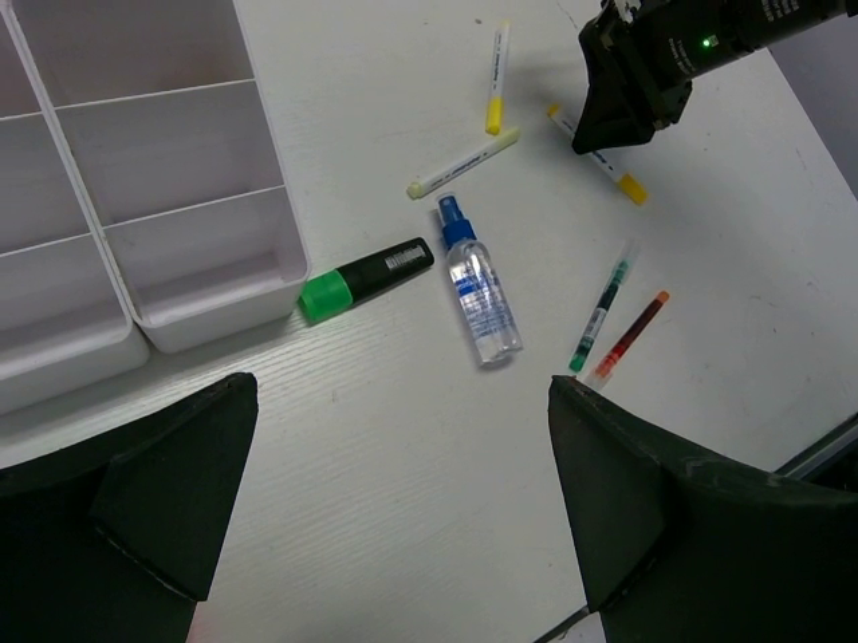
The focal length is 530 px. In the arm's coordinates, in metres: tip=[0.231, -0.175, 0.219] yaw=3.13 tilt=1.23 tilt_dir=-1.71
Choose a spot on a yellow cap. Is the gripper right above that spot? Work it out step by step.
Yellow cap: pixel (626, 184)
Going straight down, the gripper lands at: (300, 451)
Error right in the picture ≈ 0.279 m
Error up in the picture ≈ 0.252 m
Picture right, in the arm's axes = (cos(yaw), sin(yaw)) = (cos(3.13), sin(3.13)) = (-1.000, 0.012)
Picture up, in the arm's axes = (-sin(yaw), cos(yaw)) = (-0.012, -1.000)
Move = error right · picture right + error up · picture up = 0.279 · (-1.000, 0.012) + 0.252 · (-0.012, -1.000) = (-0.282, -0.249) m
Target = tip + move = (0.231, -0.175) + (-0.282, -0.249) = (-0.051, -0.424) m
Length of the move = √((-0.282)² + (-0.249)²) = 0.376 m
Lined up (within 0.02 m)? 0.376 ≥ 0.02, so no
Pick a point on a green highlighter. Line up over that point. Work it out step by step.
Green highlighter: pixel (355, 281)
Going straight down, the gripper lands at: (300, 451)
Error right in the picture ≈ 0.026 m
Error up in the picture ≈ 0.113 m
Picture right, in the arm's axes = (cos(yaw), sin(yaw)) = (cos(3.13), sin(3.13)) = (-1.000, 0.012)
Picture up, in the arm's axes = (-sin(yaw), cos(yaw)) = (-0.012, -1.000)
Move = error right · picture right + error up · picture up = 0.026 · (-1.000, 0.012) + 0.113 · (-0.012, -1.000) = (-0.027, -0.113) m
Target = tip + move = (0.231, -0.175) + (-0.027, -0.113) = (0.204, -0.288) m
Length of the move = √((-0.027)² + (-0.113)²) = 0.116 m
Lined up to begin with (within 0.02 m)? 0.116 ≥ 0.02, so no
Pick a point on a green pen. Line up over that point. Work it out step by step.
Green pen: pixel (621, 271)
Going straight down, the gripper lands at: (300, 451)
Error right in the picture ≈ 0.259 m
Error up in the picture ≈ 0.160 m
Picture right, in the arm's axes = (cos(yaw), sin(yaw)) = (cos(3.13), sin(3.13)) = (-1.000, 0.012)
Picture up, in the arm's axes = (-sin(yaw), cos(yaw)) = (-0.012, -1.000)
Move = error right · picture right + error up · picture up = 0.259 · (-1.000, 0.012) + 0.160 · (-0.012, -1.000) = (-0.261, -0.157) m
Target = tip + move = (0.231, -0.175) + (-0.261, -0.157) = (-0.030, -0.332) m
Length of the move = √((-0.261)² + (-0.157)²) = 0.305 m
Lined up to begin with (within 0.02 m)? 0.305 ≥ 0.02, so no
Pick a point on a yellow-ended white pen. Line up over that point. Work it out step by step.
Yellow-ended white pen: pixel (502, 39)
Going straight down, the gripper lands at: (300, 451)
Error right in the picture ≈ 0.154 m
Error up in the picture ≈ 0.379 m
Picture right, in the arm's axes = (cos(yaw), sin(yaw)) = (cos(3.13), sin(3.13)) = (-1.000, 0.012)
Picture up, in the arm's axes = (-sin(yaw), cos(yaw)) = (-0.012, -1.000)
Move = error right · picture right + error up · picture up = 0.154 · (-1.000, 0.012) + 0.379 · (-0.012, -1.000) = (-0.159, -0.377) m
Target = tip + move = (0.231, -0.175) + (-0.159, -0.377) = (0.072, -0.552) m
Length of the move = √((-0.159)² + (-0.377)²) = 0.409 m
Lined up to begin with (within 0.02 m)? 0.409 ≥ 0.02, so no
